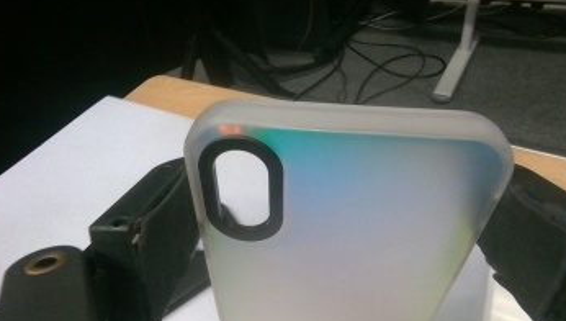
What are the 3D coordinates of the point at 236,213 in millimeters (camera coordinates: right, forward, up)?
(-47, 368, -54)

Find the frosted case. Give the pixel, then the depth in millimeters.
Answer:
(344, 239), 82 millimeters

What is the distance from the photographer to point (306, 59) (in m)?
1.714

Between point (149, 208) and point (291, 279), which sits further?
point (291, 279)

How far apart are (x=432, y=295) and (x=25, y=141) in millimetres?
1258

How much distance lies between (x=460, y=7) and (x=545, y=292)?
2091mm

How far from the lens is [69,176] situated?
45.9 centimetres

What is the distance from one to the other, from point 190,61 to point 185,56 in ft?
0.095

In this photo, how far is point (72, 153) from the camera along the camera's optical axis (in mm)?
490

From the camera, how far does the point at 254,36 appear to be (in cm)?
144.5

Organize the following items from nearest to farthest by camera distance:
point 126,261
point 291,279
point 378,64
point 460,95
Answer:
point 126,261
point 291,279
point 460,95
point 378,64

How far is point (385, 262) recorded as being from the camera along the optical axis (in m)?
0.086

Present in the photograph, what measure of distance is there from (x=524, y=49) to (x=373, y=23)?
72.6 cm

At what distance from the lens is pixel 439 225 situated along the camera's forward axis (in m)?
0.078

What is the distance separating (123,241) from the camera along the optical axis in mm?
65

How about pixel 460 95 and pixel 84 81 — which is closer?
pixel 84 81

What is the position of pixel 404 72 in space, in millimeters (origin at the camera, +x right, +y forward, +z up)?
(538, 1538, 386)

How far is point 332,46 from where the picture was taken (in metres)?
1.659
